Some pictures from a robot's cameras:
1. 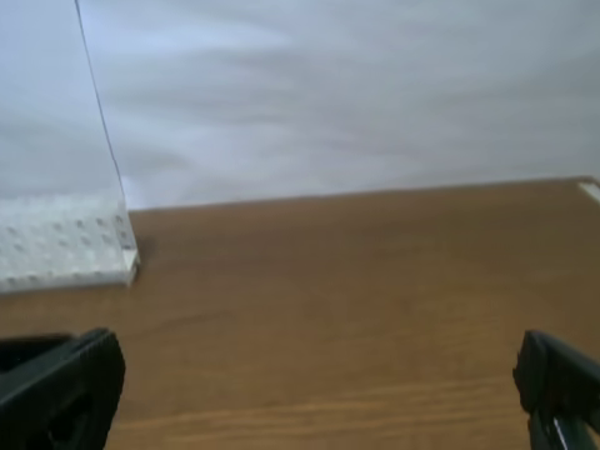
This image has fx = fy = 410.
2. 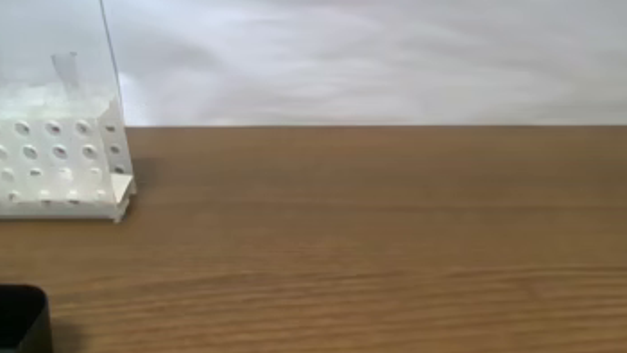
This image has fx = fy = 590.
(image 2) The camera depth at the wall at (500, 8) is 22.9 in.
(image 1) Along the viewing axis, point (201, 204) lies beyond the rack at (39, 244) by 8.1 in.
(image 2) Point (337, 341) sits 13.7 in from the camera.
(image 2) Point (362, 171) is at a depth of 21.4 in.
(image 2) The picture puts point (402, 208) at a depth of 19.1 in.
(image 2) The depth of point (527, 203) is 19.2 in.
